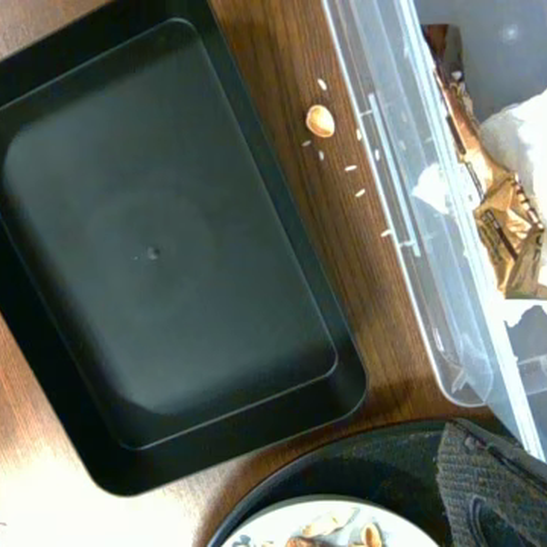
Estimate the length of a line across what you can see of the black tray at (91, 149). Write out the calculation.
Physical size: about 27.5 cm
Opposite edges: (44, 39), (229, 456)
Size in the image = sqrt((229 - 44)^2 + (456 - 39)^2) = 456 px
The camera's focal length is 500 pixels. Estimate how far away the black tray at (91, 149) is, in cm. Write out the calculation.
Distance from the camera = focal length * physical size / size in the image = 500 * 27.5 / 456 = 30.2 cm
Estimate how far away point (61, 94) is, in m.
0.308
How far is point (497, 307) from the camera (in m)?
0.225
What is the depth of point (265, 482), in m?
0.331
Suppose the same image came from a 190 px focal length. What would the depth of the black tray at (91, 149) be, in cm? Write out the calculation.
Distance from the camera = focal length * physical size / size in the image = 190 * 27.5 / 456 = 11.5 cm
